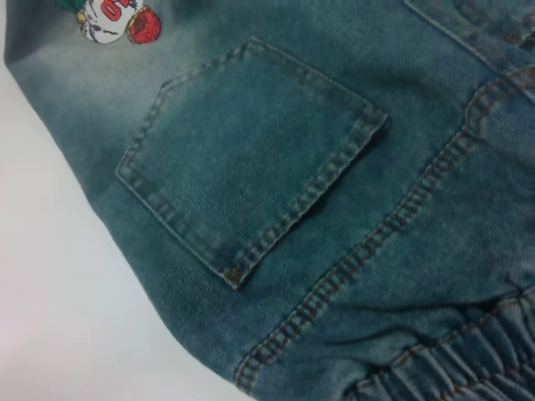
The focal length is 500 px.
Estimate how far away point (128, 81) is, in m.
0.340
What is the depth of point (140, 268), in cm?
28.2
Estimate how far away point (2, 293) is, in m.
0.311
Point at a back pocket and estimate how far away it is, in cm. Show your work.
Pixel: (246, 137)
Edges: (164, 226), (307, 67)
Apparent size = sqrt((307 - 164)^2 + (226 - 67)^2) = 214 px
Real size: about 12.2 cm
Depth = focal length * real size / apparent size = 500 * 12.2 / 214 = 28.5 cm
